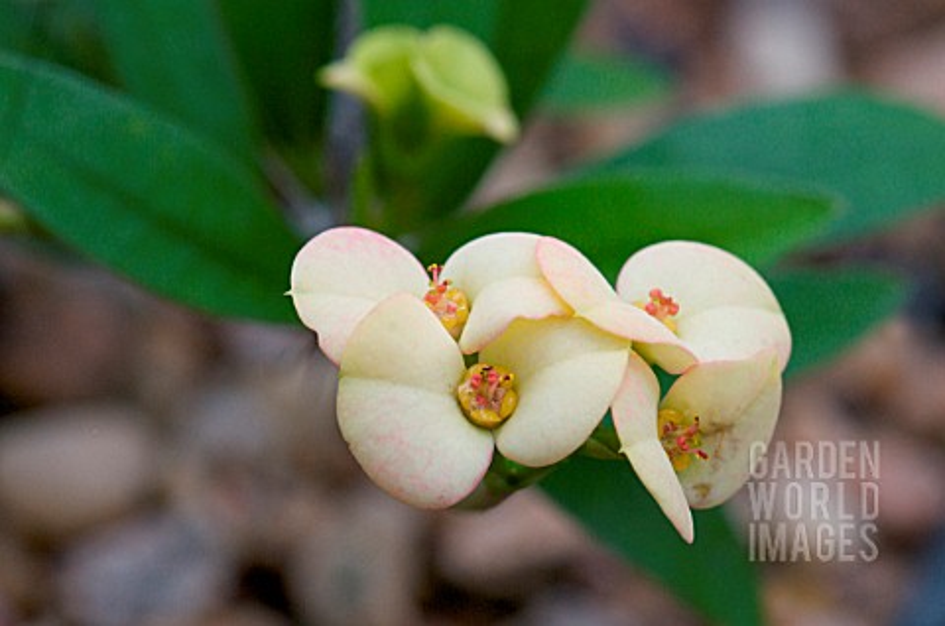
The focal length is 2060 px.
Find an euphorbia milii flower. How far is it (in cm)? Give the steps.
Position in the image: (471, 404)
Edges: (339, 414), (621, 378)
Size in the image = √((621 − 339)² + (414 − 378)²) = 284 px
Real size ≈ 2.3 cm
Depth = focal length × real size / size in the image = 2060 × 2.3 / 284 = 16.7 cm
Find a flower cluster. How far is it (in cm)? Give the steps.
Position in the image: (546, 363)
Edges: (302, 319), (778, 382)
Size in the image = √((778 − 302)² + (382 − 319)²) = 480 px
Real size ≈ 4.0 cm
Depth = focal length × real size / size in the image = 2060 × 4.0 / 480 = 17.2 cm
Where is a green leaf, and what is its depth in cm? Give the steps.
Position in the image: (648, 215)
Edges: (420, 239), (829, 211)
Size in the image = √((829 − 420)² + (239 − 211)²) = 410 px
Real size ≈ 4.5 cm
Depth = focal length × real size / size in the image = 2060 × 4.5 / 410 = 22.6 cm
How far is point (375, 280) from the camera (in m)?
0.174
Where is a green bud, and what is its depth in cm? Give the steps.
Position in the image: (428, 83)
Edges: (329, 65), (508, 107)
Size in the image = √((508 − 329)² + (107 − 65)²) = 184 px
Real size ≈ 2.1 cm
Depth = focal length × real size / size in the image = 2060 × 2.1 / 184 = 23.5 cm
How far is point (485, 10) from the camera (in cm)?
26.4
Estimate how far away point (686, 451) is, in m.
0.176
